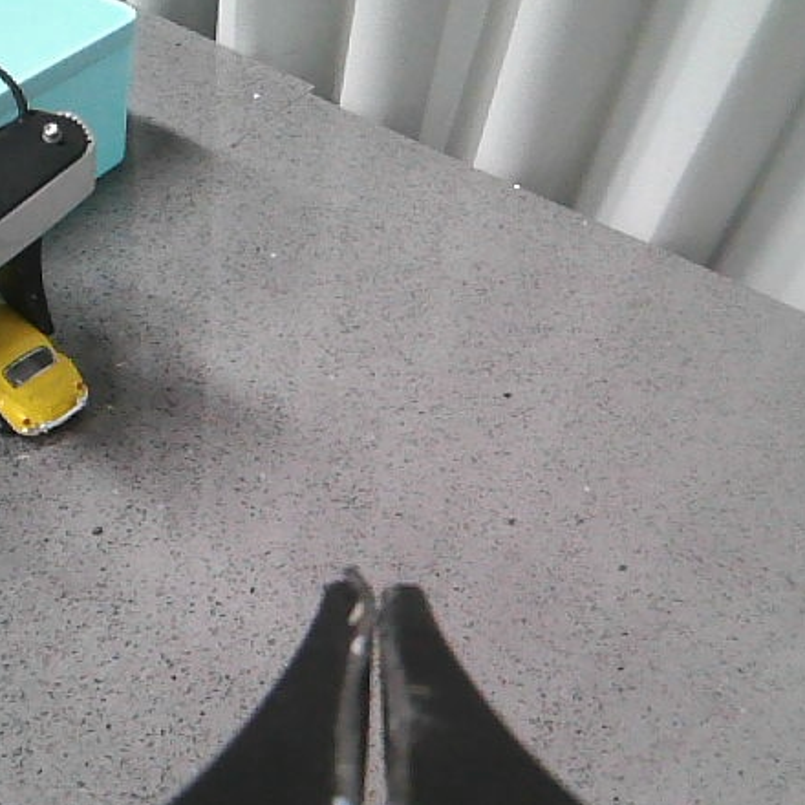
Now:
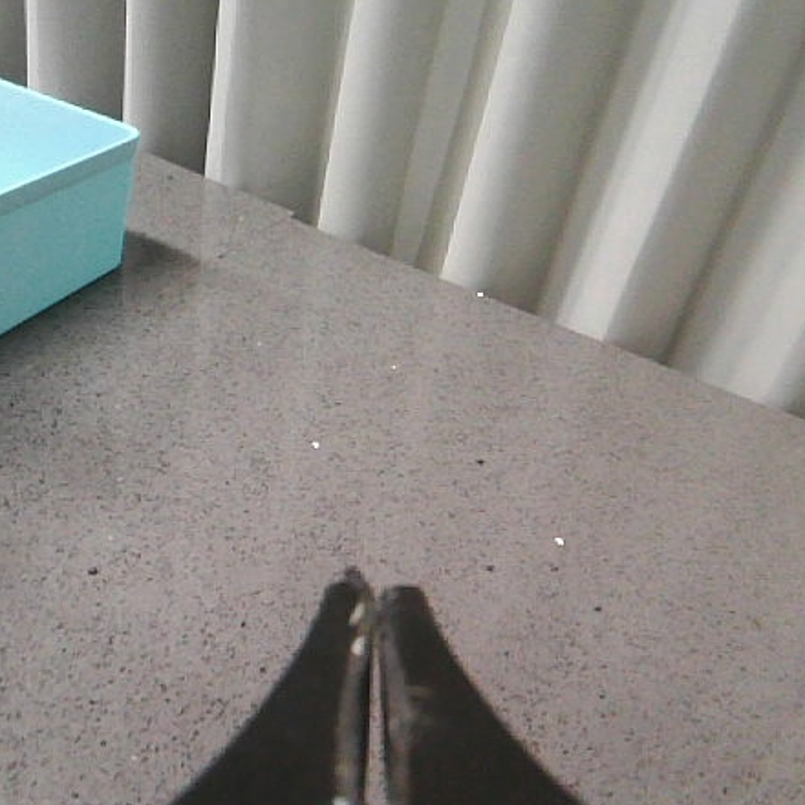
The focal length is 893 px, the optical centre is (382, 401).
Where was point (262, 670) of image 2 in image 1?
[270, 642]
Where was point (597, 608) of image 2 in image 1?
[622, 566]
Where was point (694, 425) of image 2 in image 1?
[742, 345]
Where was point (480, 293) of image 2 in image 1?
[516, 185]
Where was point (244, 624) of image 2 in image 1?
[253, 590]
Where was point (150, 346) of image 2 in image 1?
[157, 260]
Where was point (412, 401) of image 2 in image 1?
[437, 323]
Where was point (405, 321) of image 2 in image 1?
[433, 222]
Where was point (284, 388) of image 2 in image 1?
[299, 310]
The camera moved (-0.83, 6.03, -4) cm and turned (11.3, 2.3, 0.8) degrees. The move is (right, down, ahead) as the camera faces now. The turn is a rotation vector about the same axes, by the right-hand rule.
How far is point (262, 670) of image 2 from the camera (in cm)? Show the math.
In image 1: (270, 642)
Lens distortion: small
Without the rotation = (270, 642) rotated by (-11.3, -2.3, -0.8) degrees = (228, 849)
Disparity in y = 849 - 670 = 179 px
Pixels from centre = 849 - 401 = 448 px
Depth = (focal length * move down - pixels from centre * move ahead) / disparity = (893 * 6.03 - 448 * (-4)) / 179 = (5384.79 - (-1792)) / 179 = 7176.79 / 179 = 40.1 cm
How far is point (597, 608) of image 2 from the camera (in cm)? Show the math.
In image 1: (622, 566)
Lens distortion: small
Without the rotation = (622, 566) rotated by (-11.3, -2.3, -0.8) degrees = (600, 751)
Disparity in y = 751 - 608 = 143 px
Pixels from centre = 751 - 401 = 350 px
Depth = (focal length * move down - pixels from centre * move ahead) / disparity = (893 * 6.03 - 350 * (-4)) / 143 = (5384.79 - (-1400)) / 143 = 6784.79 / 143 = 47.4 cm
